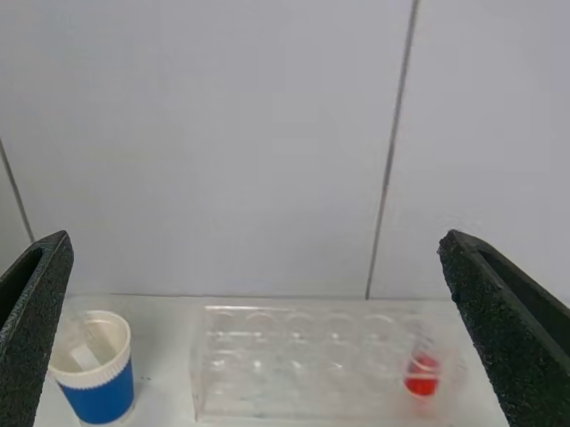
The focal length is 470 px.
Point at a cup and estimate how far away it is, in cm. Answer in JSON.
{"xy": [95, 381], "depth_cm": 40.6}
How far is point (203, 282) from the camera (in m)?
0.597
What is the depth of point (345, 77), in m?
0.423
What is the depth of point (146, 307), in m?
0.616
